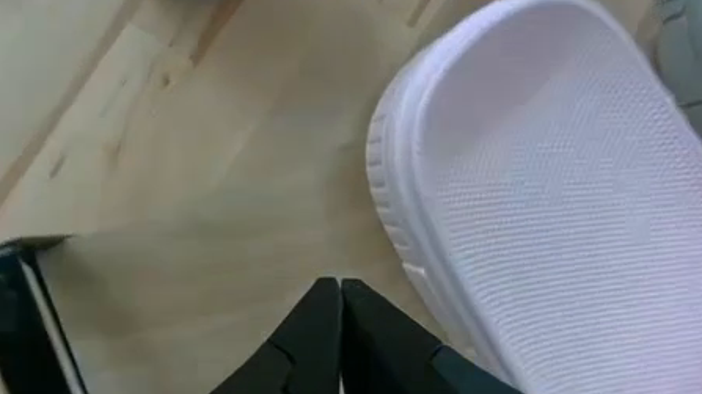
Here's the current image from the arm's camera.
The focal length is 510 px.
(1) So how far away from us is the spot at (344, 160) in this picture in cm?
Solution: 28.9 centimetres
(2) Check the photo: how much farther is the spot at (137, 138) than the spot at (407, 346) in cm?
Solution: 18.6 centimetres
(3) Less than 10 centimetres from the camera: is that where the spot at (371, 355) is? Answer yes or no.
Solution: yes
(4) distance camera the spot at (343, 193)
Give it in cm.
Solution: 28.8 centimetres
(5) How far would I have to move to get from the spot at (343, 193) to the spot at (407, 346) in a straight line in cm?
Solution: 21.6 centimetres
(6) I'm wondering how far the spot at (344, 160) is from the spot at (321, 338). Give it in cm.
Solution: 21.9 centimetres
(7) Estimate how far from the lens the spot at (321, 338) is. Give it in cm.
Solution: 7.4 centimetres
